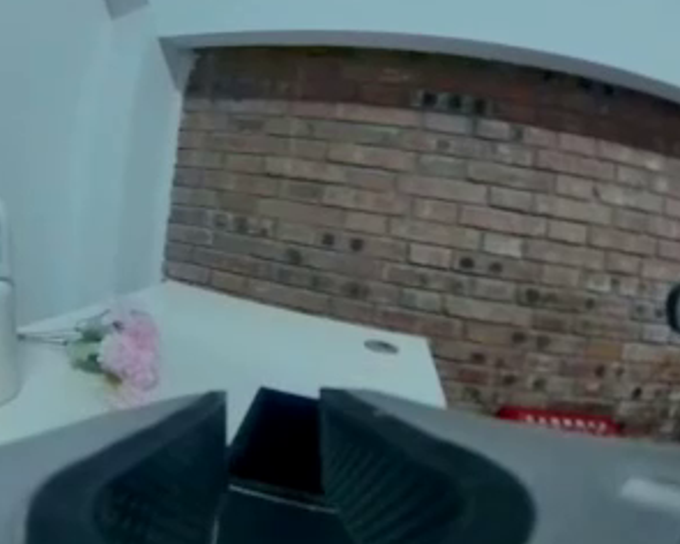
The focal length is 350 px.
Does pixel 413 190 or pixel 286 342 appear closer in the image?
pixel 286 342

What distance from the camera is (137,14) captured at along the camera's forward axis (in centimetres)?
64.6

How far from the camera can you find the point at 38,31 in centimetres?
46.3

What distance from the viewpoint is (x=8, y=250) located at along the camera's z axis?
0.739 feet

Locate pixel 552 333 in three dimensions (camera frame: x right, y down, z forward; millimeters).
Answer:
(558, 169, 887)

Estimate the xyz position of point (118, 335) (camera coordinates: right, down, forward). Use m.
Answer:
(-0.237, 0.077, 0.332)

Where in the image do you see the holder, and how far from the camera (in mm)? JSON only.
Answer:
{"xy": [286, 538], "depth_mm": 149}

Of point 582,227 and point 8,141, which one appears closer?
point 8,141

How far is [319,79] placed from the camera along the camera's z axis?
836mm

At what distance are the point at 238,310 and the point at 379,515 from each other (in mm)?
640

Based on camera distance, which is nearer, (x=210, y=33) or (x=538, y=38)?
(x=538, y=38)

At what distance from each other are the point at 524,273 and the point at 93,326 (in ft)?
3.022

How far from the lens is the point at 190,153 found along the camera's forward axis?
35.26 inches

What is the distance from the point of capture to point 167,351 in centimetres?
44.4

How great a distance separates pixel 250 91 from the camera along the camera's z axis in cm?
85.5

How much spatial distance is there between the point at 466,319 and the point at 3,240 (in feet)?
3.056

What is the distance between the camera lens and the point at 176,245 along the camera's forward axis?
940mm

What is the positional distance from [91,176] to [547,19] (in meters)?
1.183
